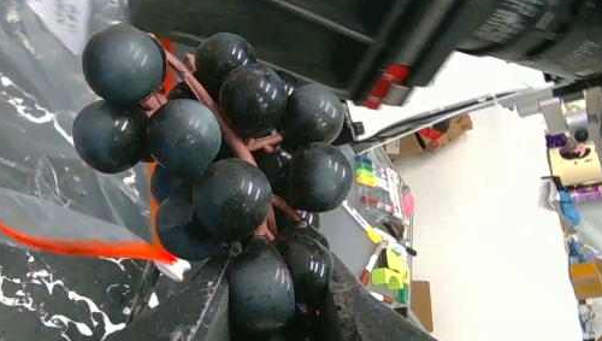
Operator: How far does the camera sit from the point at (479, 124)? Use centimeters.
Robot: ~316.1 cm
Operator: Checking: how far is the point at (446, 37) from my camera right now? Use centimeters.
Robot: ~17.8 cm
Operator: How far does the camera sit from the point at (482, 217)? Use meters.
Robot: ~2.750 m
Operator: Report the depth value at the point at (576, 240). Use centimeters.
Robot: ~254.6 cm
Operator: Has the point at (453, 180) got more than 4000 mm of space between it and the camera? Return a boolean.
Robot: False
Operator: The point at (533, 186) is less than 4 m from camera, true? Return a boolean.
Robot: True
